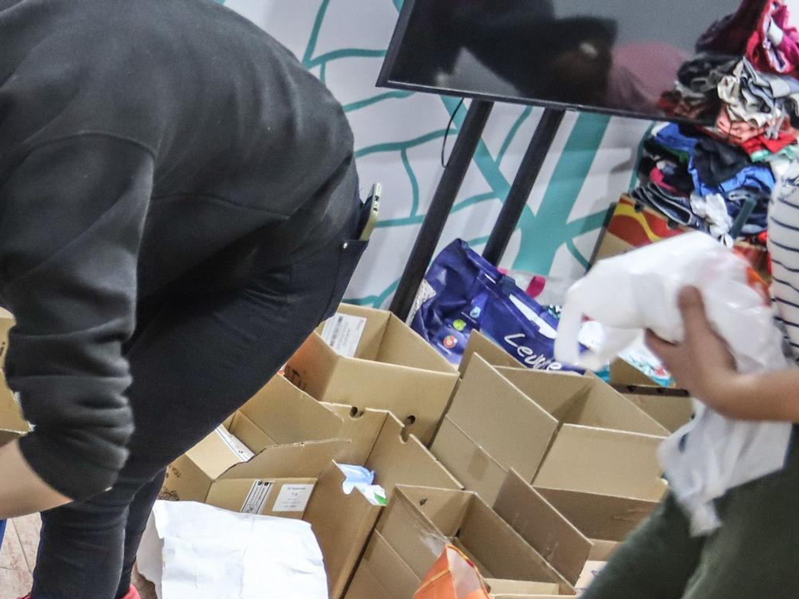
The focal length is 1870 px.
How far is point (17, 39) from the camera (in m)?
1.86
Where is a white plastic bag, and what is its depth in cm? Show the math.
Pixel: (657, 311)
Endpoints: (638, 251), (743, 482)
Span in the image = sqrt((743 - 638)^2 + (482 - 251)^2) = 254 px
Actual span ≈ 27.4 cm
Distance from the camera = focal length * actual span / span in the image = 1870 * 27.4 / 254 = 201.7 cm
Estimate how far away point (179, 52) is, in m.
1.90
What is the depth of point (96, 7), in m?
1.87
